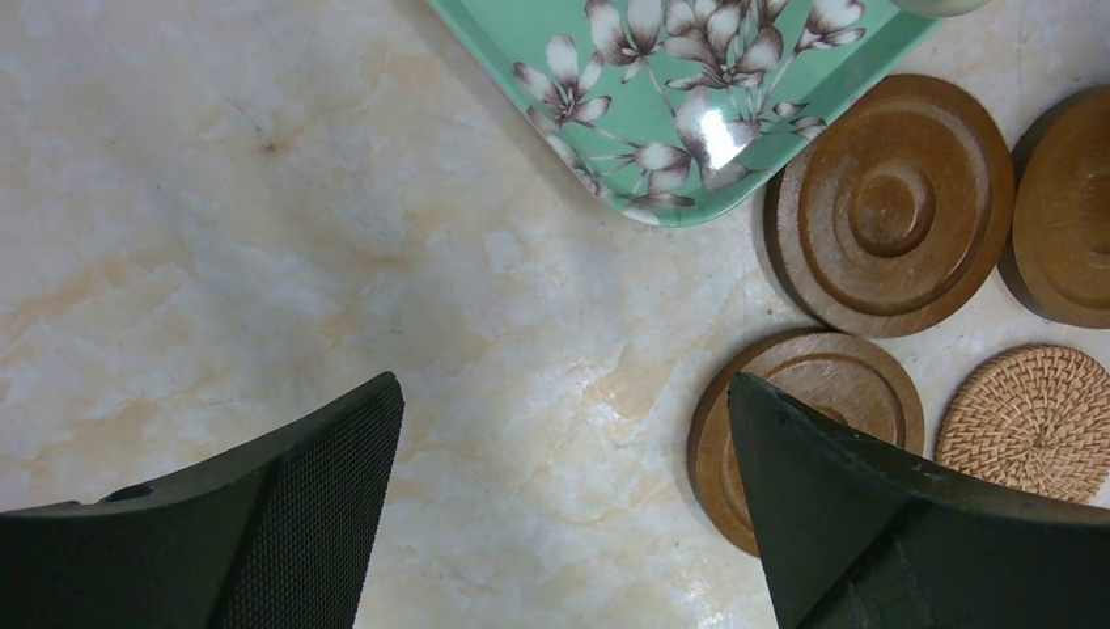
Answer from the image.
- how wide would u say the brown coaster at pixel (892, 197) is
(Unit: centimetres)
= 11.0
- What's the depth to the brown coaster at pixel (892, 197)? (Unit: centimetres)
= 23.7
- Camera distance of the green floral tray? (Unit: centimetres)
= 22.1
